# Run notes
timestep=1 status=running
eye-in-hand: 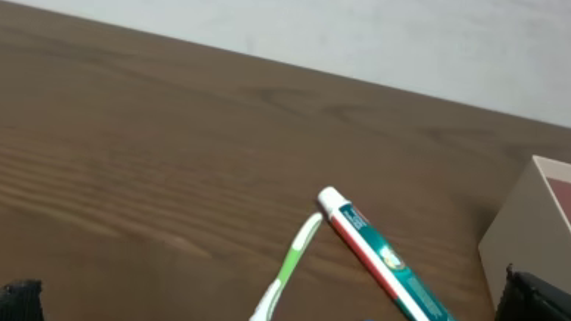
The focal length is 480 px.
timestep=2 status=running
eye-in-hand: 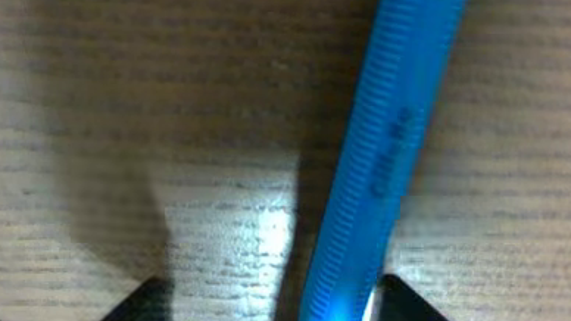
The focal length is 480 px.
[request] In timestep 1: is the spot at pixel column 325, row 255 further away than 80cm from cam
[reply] no
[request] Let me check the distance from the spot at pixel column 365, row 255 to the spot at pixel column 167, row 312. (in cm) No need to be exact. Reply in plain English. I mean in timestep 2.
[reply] In the real scene, the spot at pixel column 365, row 255 and the spot at pixel column 167, row 312 are separated by 4cm, point to point.
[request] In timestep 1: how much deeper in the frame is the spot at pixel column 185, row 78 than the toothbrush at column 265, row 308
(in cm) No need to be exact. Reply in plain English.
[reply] The depth gap between the toothbrush at column 265, row 308 and the farther spot at pixel column 185, row 78 is 23cm.
